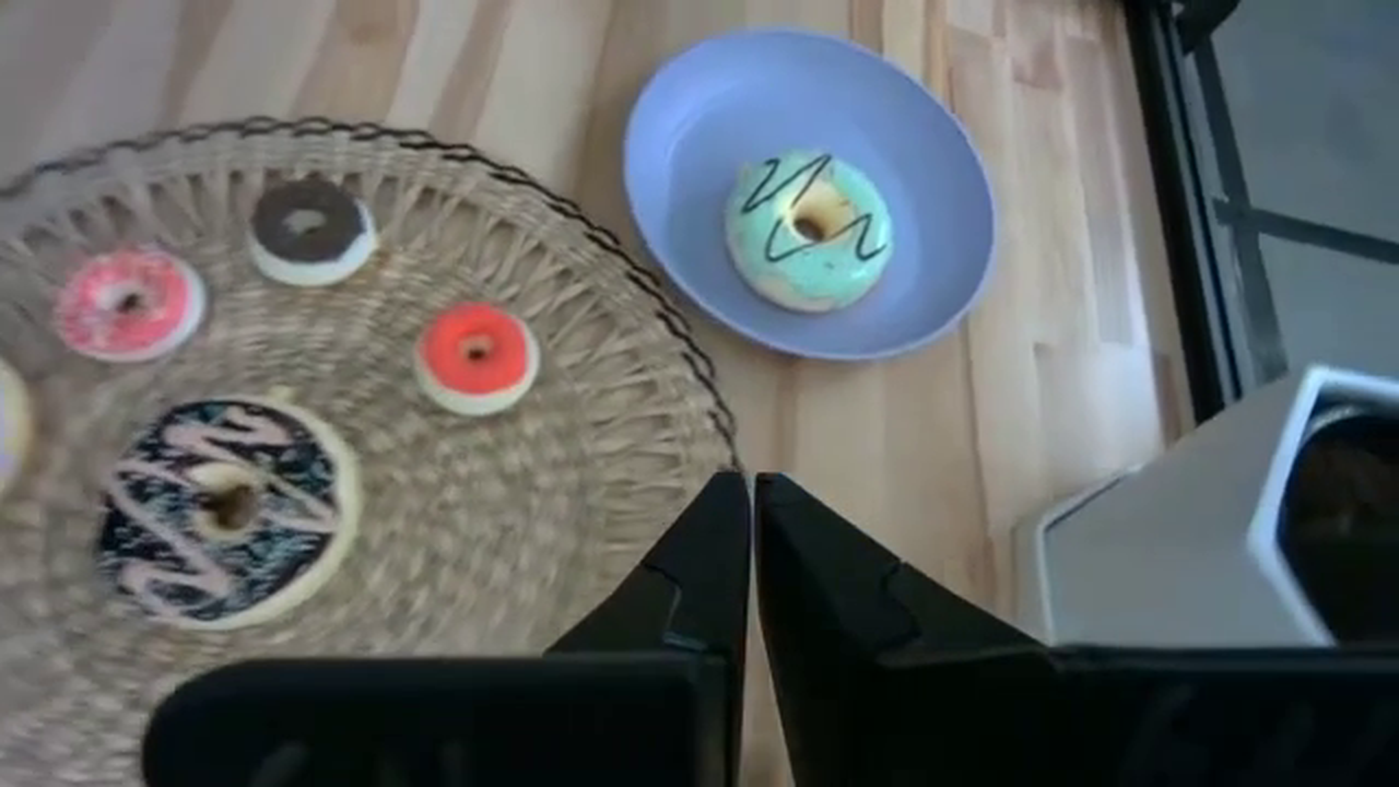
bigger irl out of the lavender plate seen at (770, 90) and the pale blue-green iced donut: the lavender plate
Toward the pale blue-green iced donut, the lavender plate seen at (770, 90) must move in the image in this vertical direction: down.
